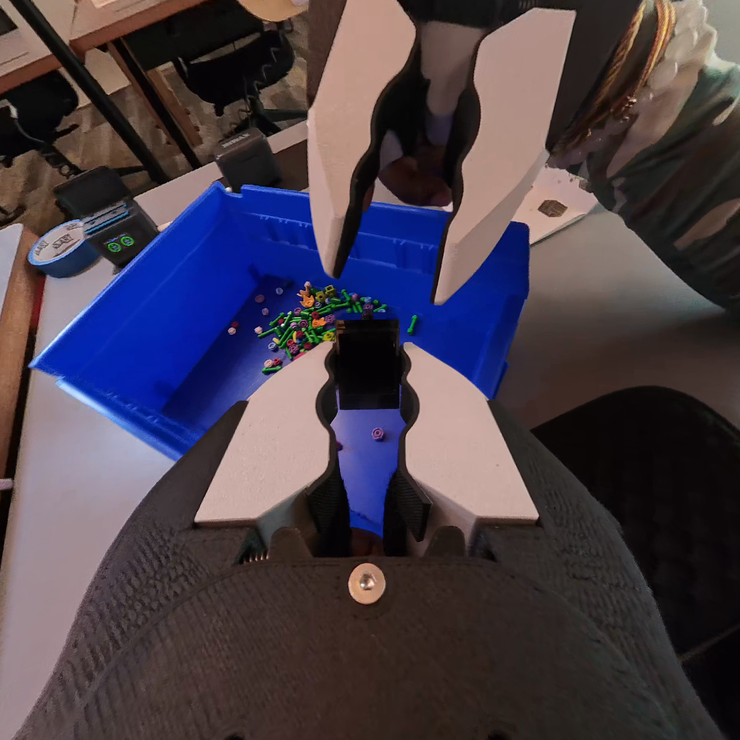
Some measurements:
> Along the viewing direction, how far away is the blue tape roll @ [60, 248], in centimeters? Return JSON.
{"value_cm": 47.2}
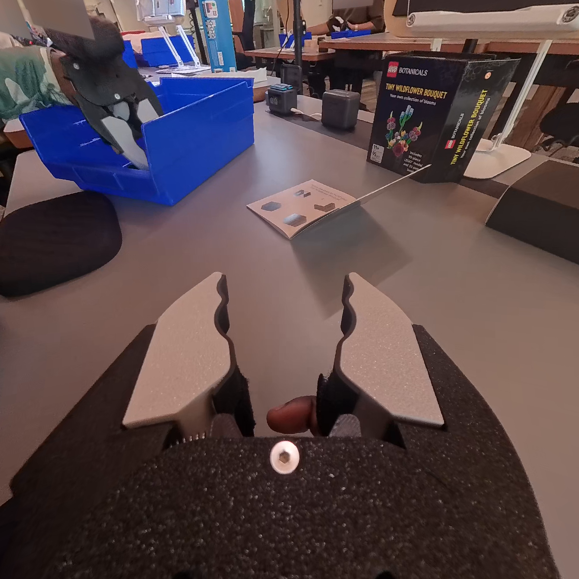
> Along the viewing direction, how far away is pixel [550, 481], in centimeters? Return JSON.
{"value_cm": 13.2}
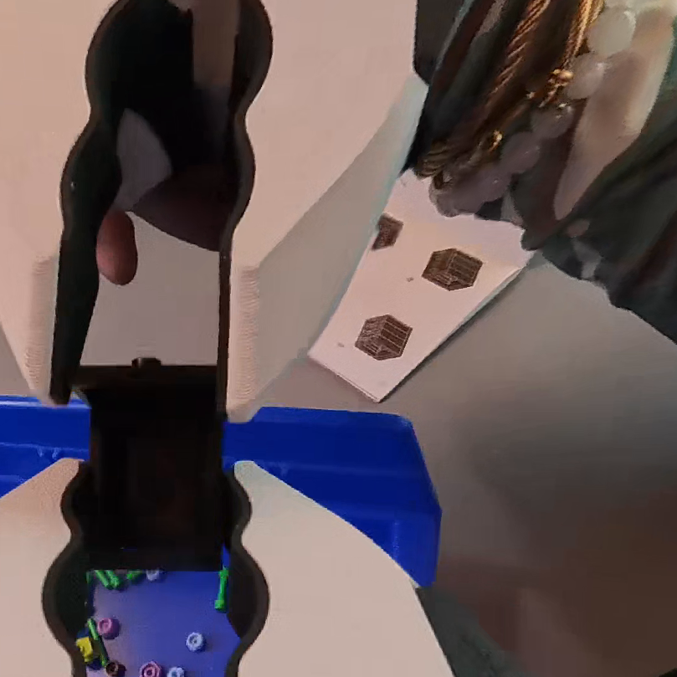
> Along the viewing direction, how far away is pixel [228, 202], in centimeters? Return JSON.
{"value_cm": 17.7}
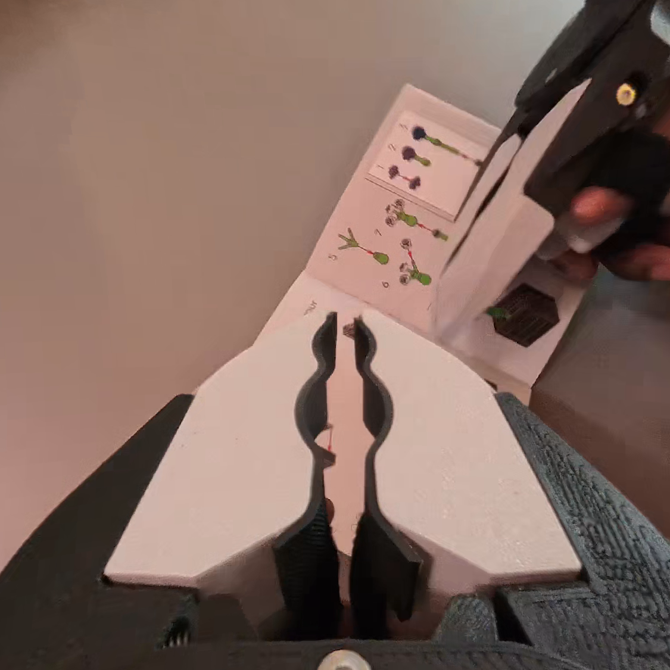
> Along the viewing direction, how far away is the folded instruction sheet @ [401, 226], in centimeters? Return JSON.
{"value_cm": 24.5}
